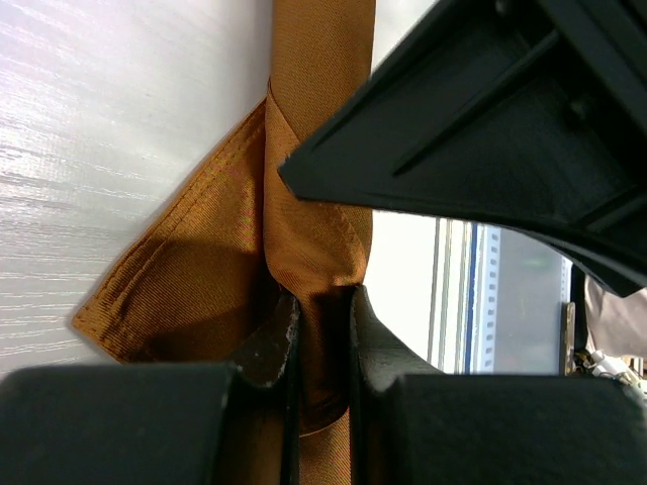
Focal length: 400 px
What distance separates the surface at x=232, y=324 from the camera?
about 131 mm
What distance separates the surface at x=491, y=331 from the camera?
about 350 mm
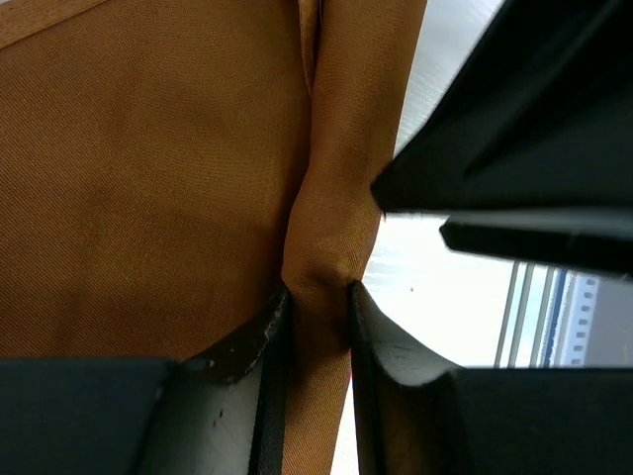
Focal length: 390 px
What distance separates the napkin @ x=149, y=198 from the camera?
about 118 mm
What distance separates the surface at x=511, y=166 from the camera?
about 88 mm
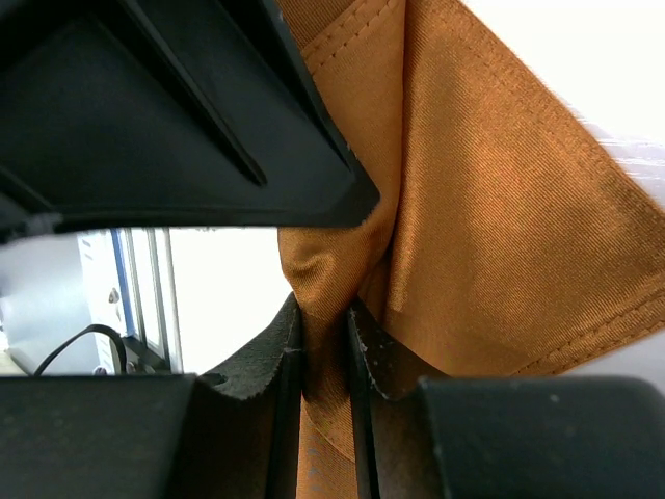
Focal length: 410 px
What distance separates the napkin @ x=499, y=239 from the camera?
about 109 mm
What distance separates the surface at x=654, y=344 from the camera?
about 94 mm
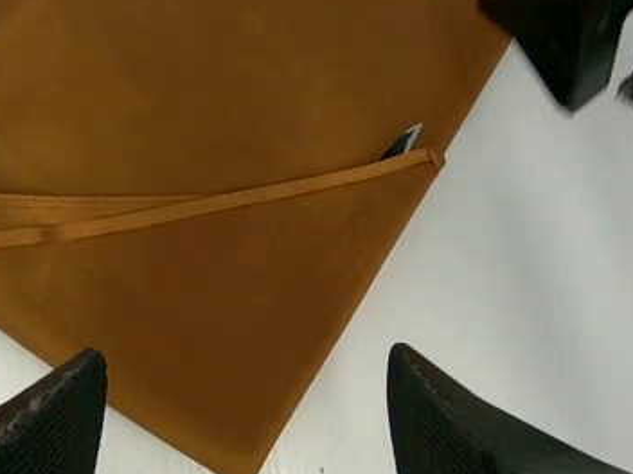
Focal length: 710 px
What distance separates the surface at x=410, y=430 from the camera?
about 126 mm
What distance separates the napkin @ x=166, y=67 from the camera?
about 387 mm
